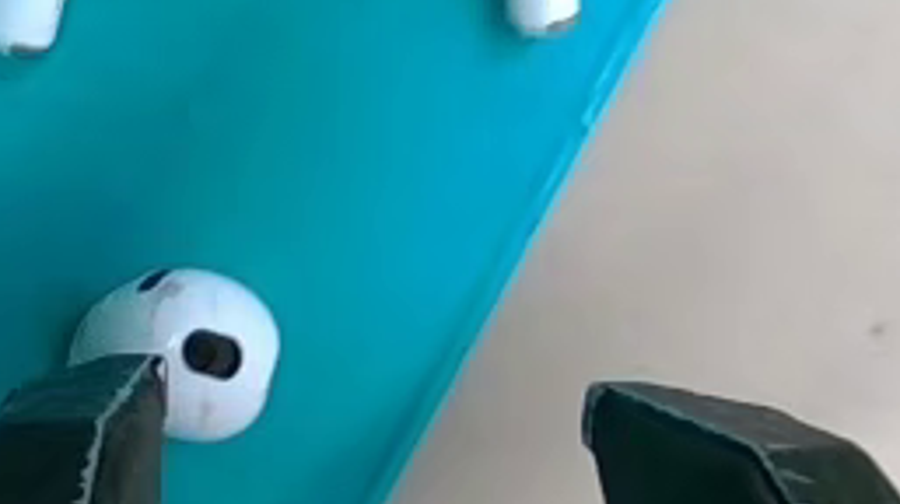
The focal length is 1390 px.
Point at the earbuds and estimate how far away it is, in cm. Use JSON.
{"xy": [169, 344], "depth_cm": 12.6}
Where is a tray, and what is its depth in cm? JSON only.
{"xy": [337, 194], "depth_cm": 13.2}
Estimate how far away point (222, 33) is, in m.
0.12
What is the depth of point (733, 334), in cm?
15.4
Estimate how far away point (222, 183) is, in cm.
12.9
